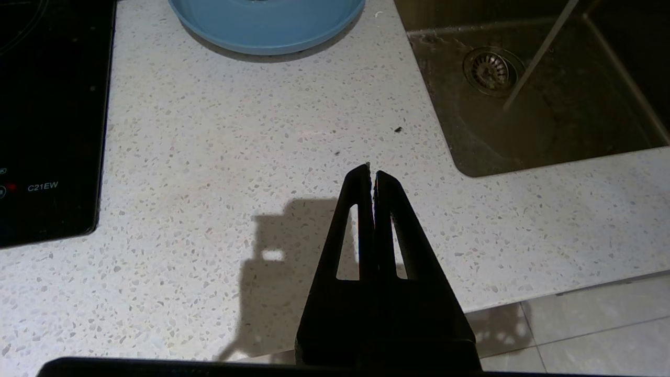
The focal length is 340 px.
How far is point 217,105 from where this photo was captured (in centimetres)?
28.3

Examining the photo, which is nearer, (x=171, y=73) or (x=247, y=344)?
(x=247, y=344)

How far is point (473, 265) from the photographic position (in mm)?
244

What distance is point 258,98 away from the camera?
0.29 m

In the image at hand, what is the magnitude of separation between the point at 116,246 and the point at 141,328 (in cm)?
6.0

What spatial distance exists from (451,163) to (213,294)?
20.6cm

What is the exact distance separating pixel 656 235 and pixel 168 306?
1.193ft

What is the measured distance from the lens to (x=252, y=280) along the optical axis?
0.23 meters

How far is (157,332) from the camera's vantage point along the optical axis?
215mm

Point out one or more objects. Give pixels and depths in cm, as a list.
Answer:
- light-blue plate (267, 26): 32.6 cm
- black hob (52, 104): 27.1 cm

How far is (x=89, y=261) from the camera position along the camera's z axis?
230 millimetres

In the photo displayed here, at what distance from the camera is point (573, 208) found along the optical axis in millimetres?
266

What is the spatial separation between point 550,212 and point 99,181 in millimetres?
346

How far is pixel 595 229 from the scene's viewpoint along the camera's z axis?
26.0 centimetres

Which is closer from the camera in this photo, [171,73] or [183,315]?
[183,315]

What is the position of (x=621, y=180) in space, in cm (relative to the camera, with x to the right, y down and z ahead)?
(23.8, -0.9, 27.9)

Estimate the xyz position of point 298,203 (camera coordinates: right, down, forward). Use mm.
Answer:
(-27, 9, 253)
